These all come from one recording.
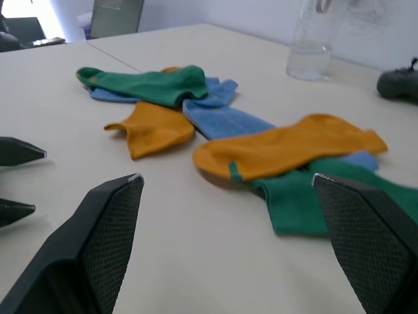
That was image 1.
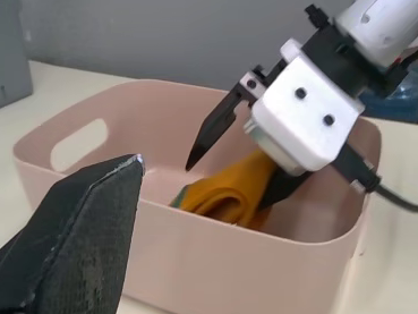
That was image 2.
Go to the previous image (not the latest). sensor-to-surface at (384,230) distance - 6 centimeters.
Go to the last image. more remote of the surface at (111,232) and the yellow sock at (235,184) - The yellow sock at (235,184).
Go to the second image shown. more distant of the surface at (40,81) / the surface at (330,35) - The surface at (40,81).
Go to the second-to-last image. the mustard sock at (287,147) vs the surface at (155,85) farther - The surface at (155,85).
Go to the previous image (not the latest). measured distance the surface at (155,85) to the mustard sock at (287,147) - 21 centimeters.
